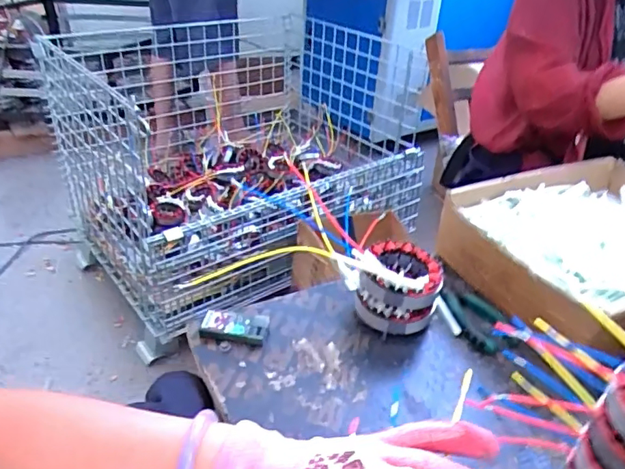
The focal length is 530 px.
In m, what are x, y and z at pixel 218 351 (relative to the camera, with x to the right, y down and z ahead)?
(-0.094, 0.117, 0.538)

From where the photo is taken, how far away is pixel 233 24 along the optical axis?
1.62 m

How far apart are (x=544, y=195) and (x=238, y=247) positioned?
0.69 metres

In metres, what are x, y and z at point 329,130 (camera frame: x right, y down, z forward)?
(0.053, -0.322, 1.659)

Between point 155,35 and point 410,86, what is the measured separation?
744 mm

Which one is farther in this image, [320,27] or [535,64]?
[320,27]

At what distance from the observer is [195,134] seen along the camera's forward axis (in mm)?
1724

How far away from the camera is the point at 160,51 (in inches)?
63.95

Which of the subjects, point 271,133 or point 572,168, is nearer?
point 572,168

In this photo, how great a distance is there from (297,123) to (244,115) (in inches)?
7.10

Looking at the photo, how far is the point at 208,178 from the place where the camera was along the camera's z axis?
4.777 ft

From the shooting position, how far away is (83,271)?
4.973ft

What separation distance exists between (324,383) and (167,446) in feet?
0.64

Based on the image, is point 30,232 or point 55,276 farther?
point 30,232

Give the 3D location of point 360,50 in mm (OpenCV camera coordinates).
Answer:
(134, -505, 1464)

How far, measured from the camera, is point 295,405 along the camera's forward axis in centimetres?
48.6

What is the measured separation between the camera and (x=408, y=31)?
1.87 meters

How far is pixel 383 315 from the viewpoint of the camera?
0.55 m

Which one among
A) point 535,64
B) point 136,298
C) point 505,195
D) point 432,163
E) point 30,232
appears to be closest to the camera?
point 505,195

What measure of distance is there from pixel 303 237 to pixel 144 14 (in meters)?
1.89

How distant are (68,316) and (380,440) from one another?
1.26m

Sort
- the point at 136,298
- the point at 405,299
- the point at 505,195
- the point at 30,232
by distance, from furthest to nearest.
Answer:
the point at 30,232
the point at 136,298
the point at 505,195
the point at 405,299

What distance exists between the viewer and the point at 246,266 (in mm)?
1215
